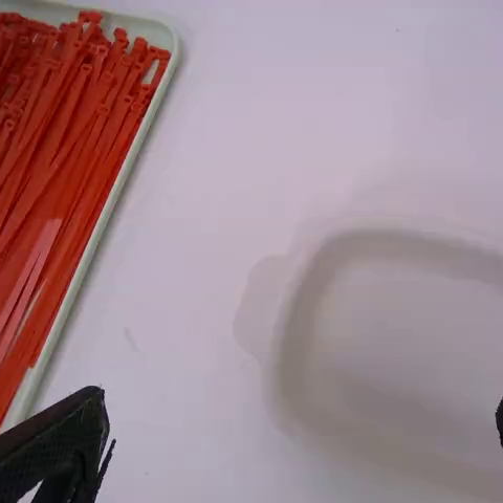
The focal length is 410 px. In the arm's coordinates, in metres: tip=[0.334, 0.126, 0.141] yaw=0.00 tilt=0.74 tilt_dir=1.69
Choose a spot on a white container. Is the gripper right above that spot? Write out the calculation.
White container: pixel (438, 356)
Where the gripper would land: (337, 387)
Offset right in the picture ≈ 0.065 m
Offset up in the picture ≈ 0.019 m
Picture right, in the arm's axes = (cos(yaw), sin(yaw)) = (cos(0.00), sin(0.00)) = (1.000, 0.000)
Picture up, in the arm's axes = (-sin(yaw), cos(yaw)) = (0.000, 1.000)
Move = offset right * picture right + offset up * picture up = 0.065 * (1.000, 0.000) + 0.019 * (0.000, 1.000) = (0.065, 0.019) m
New position = tip + move = (0.334, 0.126) + (0.065, 0.019) = (0.399, 0.145) m
Distance to move = sqrt(0.065^2 + 0.019^2) = 0.068 m
Lined up (within 0.02 m)? 0.068 >= 0.02, so no
